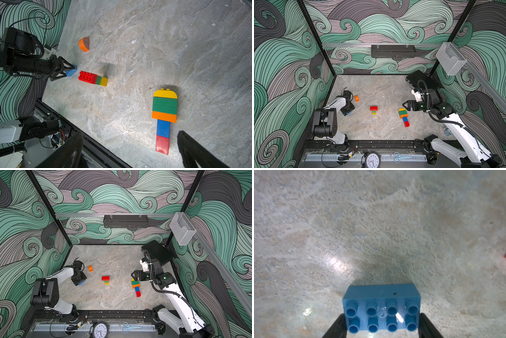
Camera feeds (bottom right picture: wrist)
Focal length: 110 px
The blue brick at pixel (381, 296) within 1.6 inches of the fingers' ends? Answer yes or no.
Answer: yes
